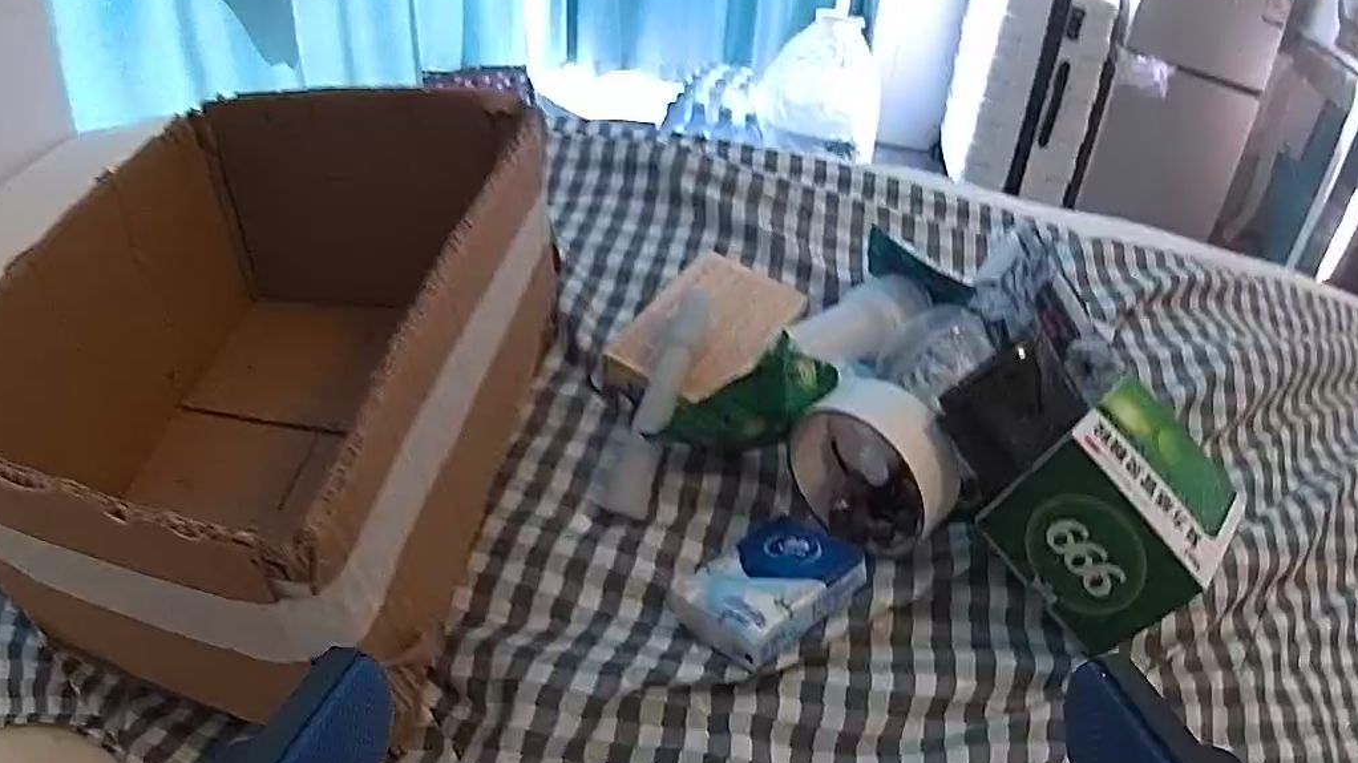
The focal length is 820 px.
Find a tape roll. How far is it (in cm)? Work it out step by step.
Pixel: (886, 428)
Endpoints: (824, 398), (930, 533)
Size in pixels = sqrt((930 - 824)**2 + (533 - 398)**2) = 172 px
Physical size ~ 7.6 cm
Depth = focal length * physical size / size in pixels = 820 * 7.6 / 172 = 36.2 cm
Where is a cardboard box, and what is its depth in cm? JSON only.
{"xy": [222, 422], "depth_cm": 39.8}
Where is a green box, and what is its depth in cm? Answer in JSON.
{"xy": [1123, 519], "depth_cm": 30.8}
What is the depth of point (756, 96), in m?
1.74
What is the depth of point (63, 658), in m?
0.29
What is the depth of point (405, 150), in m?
0.39
